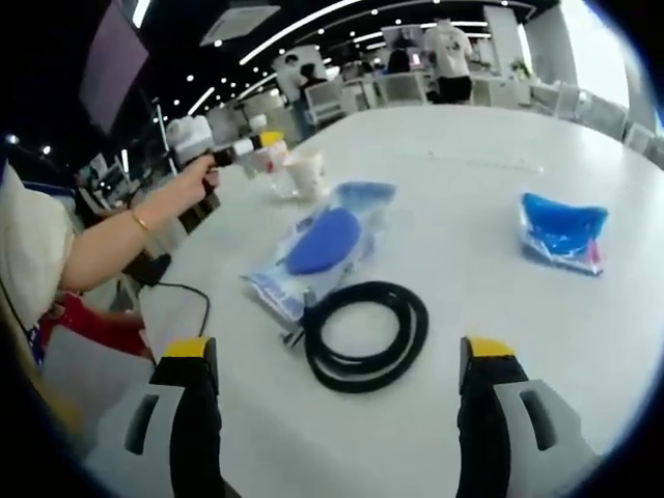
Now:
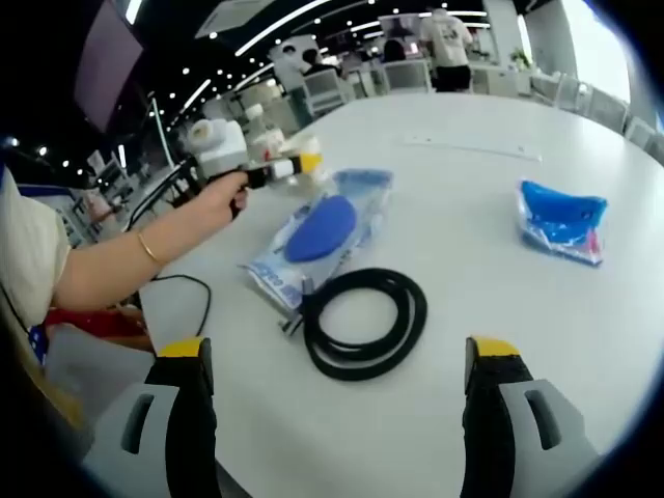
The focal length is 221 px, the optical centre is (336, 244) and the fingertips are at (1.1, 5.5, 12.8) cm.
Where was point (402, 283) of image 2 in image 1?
[403, 297]
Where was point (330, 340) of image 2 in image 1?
[331, 353]
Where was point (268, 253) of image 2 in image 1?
[269, 265]
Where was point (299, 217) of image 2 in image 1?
[301, 229]
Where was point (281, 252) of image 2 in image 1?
[283, 264]
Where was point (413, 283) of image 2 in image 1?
[415, 297]
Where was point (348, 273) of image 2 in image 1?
[350, 286]
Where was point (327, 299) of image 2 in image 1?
[329, 312]
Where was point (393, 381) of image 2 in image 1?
[394, 394]
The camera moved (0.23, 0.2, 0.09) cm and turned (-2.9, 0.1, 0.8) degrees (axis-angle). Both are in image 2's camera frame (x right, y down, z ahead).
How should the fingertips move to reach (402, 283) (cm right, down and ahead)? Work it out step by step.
In image 1: (403, 297)
Lens distortion: small
Corrected for the turn = (403, 297) rotated by (2.9, -0.1, -0.8) degrees = (403, 284)
Parallax in x = 403 − 402 = 1 px, too small to triangulate
Estimated depth ≈ 19.1 cm
Right of the camera ≈ 5.9 cm
Down from the camera ≈ 3.5 cm
Offset = (right, down, depth) − fingertips = (5.9, 3.5, 19.1) − (1.1, 5.5, 12.8) = (4.8, -2.0, 6.3) cm
Would the fingertips close on that exact spot? no
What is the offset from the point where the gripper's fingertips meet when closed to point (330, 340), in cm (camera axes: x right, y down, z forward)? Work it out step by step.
In image 1: (331, 353)
Lens distortion: small
Corrected for the turn = (331, 353) rotated by (2.9, -0.1, -0.8) degrees = (332, 339)
Parallax in x = 332 − 330 = 2 px, too small to triangulate
Estimated depth ≈ 17.2 cm
Right of the camera ≈ -0.5 cm
Down from the camera ≈ 8.0 cm
Offset = (right, down, depth) − fingertips = (-0.5, 8.0, 17.2) − (1.1, 5.5, 12.8) = (-1.6, 2.5, 4.4) cm
Would the fingertips close on that exact spot? no
